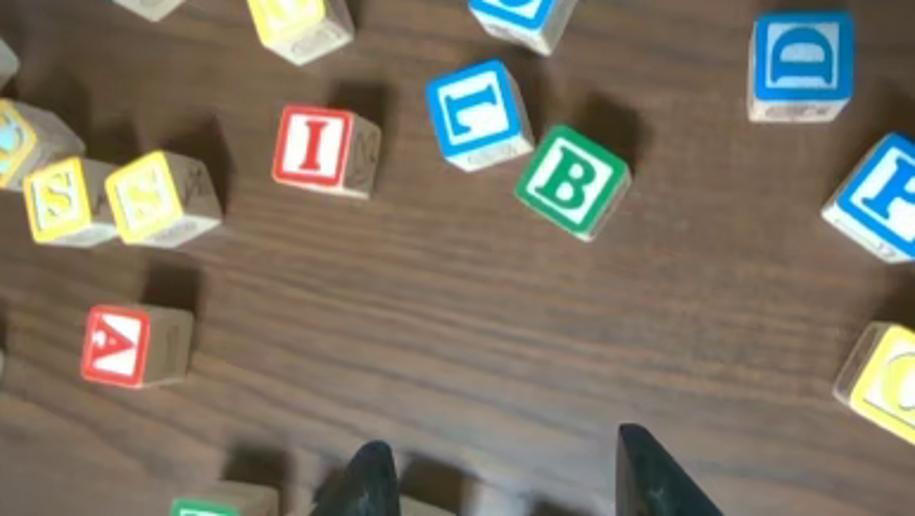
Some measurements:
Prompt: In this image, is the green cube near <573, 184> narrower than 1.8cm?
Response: No.

